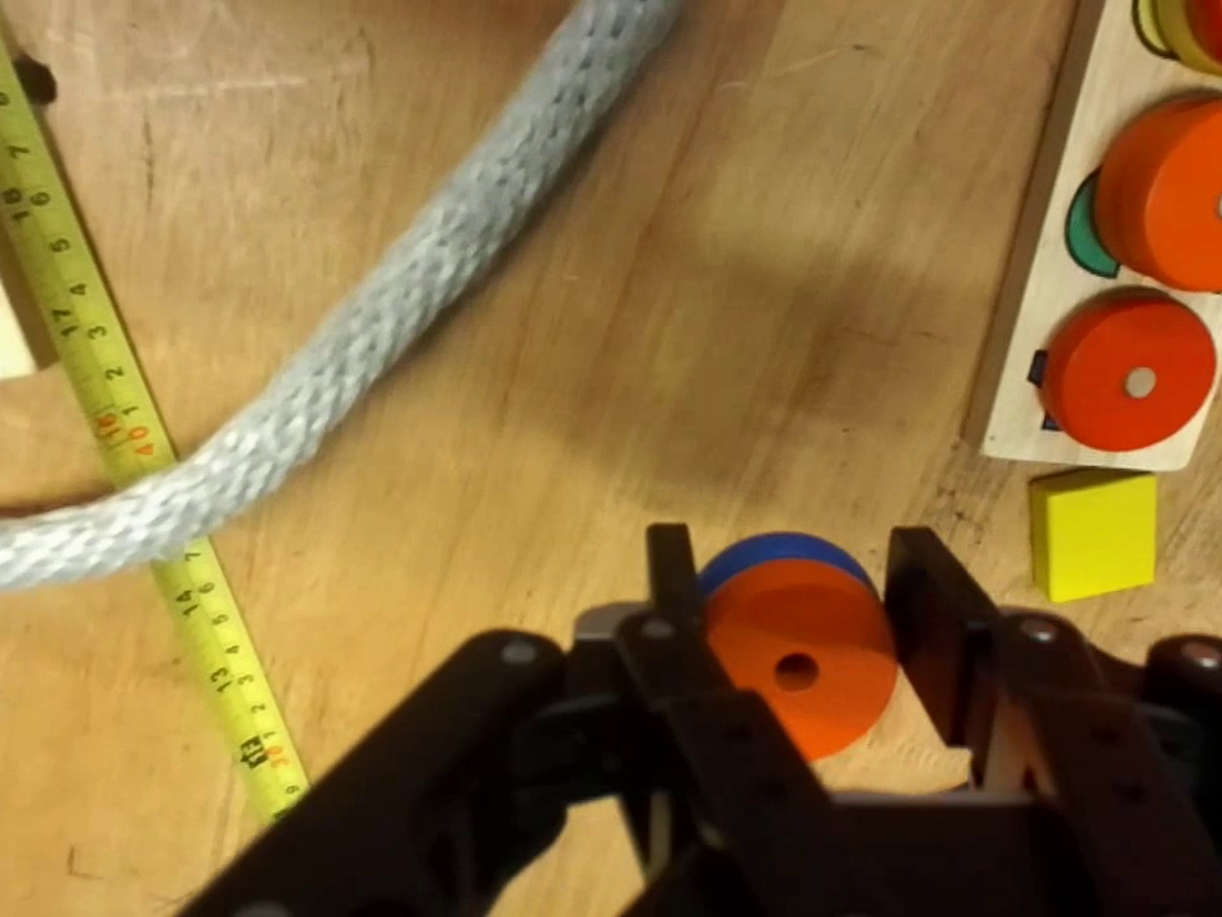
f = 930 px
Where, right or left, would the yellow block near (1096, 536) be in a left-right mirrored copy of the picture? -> left
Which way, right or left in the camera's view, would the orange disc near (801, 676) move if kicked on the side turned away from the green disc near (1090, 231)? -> right
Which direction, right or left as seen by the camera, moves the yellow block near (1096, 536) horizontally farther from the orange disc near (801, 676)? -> right
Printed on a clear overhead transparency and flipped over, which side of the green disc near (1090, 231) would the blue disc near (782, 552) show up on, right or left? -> right
